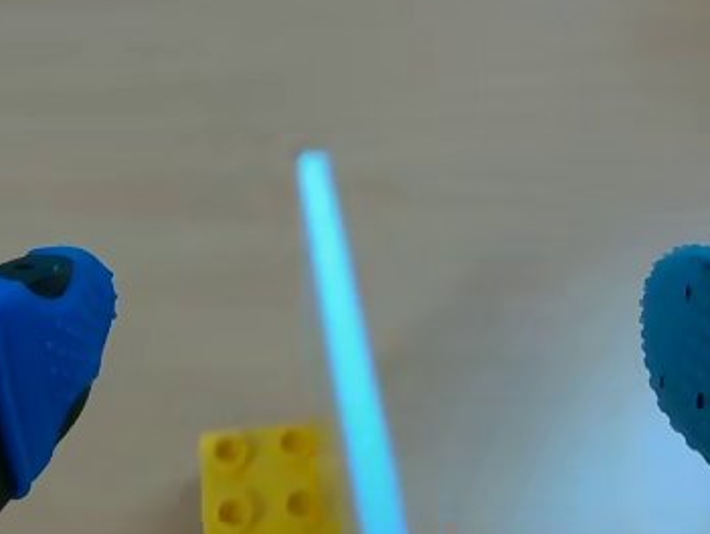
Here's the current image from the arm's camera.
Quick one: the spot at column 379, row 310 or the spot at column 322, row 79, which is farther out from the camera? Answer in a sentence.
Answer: My answer is the spot at column 322, row 79.
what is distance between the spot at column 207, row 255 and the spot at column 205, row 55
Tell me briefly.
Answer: approx 113 mm
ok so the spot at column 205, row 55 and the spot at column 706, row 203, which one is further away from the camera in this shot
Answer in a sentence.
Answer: My answer is the spot at column 205, row 55.
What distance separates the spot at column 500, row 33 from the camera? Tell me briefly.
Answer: Around 344 mm.
